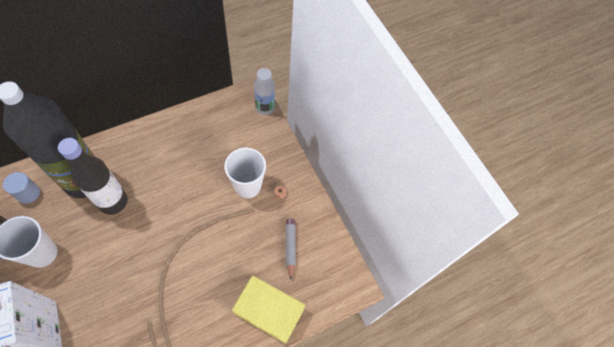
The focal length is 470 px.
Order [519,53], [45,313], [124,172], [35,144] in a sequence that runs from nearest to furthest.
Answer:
[35,144], [45,313], [124,172], [519,53]

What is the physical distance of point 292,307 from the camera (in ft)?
2.779

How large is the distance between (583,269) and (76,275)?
1567 millimetres

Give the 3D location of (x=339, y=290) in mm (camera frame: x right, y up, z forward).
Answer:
(62, -226, 904)

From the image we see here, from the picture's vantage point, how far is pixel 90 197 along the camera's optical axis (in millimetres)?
861

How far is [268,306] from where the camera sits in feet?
2.771

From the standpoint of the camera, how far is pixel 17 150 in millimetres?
1353

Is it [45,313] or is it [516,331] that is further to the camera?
[516,331]

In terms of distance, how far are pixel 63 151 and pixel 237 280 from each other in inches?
15.11

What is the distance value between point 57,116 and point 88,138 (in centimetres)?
26.0

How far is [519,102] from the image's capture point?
1894 millimetres

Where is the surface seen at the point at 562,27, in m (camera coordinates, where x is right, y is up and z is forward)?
(1.141, 0.652, 2.089)

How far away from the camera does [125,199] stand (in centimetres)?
94.1

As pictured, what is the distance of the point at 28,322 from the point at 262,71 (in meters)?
0.609

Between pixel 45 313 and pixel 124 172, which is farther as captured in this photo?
pixel 124 172

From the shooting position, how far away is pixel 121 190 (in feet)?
2.999

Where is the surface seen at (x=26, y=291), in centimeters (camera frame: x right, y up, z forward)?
(-45.2, -19.1, 75.3)

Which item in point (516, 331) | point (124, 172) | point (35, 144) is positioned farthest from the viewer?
point (516, 331)

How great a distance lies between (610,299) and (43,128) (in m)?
1.724

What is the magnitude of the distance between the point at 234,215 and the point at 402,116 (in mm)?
406

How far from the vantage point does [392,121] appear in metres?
0.770

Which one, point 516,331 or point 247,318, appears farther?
point 516,331

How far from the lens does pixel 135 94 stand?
137.9 centimetres
